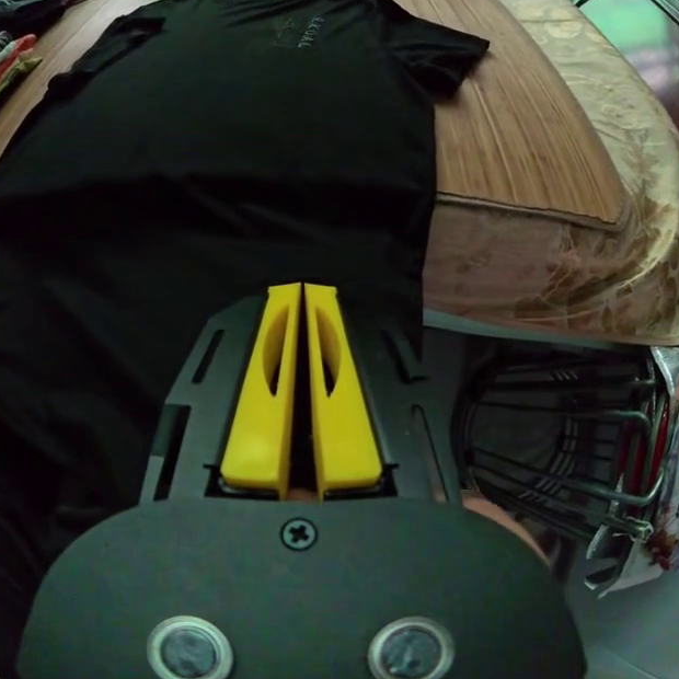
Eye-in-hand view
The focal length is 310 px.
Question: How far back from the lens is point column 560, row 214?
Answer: The camera's distance to point column 560, row 214 comes out to 25.7 centimeters.

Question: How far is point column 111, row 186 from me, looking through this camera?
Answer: The camera's distance to point column 111, row 186 comes out to 22.8 centimeters.

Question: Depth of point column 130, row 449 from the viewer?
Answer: Point column 130, row 449 appears at a camera distance of 19.0 centimeters.

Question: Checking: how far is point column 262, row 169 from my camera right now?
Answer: Point column 262, row 169 appears at a camera distance of 24.0 centimeters.

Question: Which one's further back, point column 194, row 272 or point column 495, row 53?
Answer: Between point column 194, row 272 and point column 495, row 53, the more distant from the lens is point column 495, row 53.

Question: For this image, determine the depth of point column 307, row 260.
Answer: The distance between the lens and point column 307, row 260 is 23.8 centimeters.

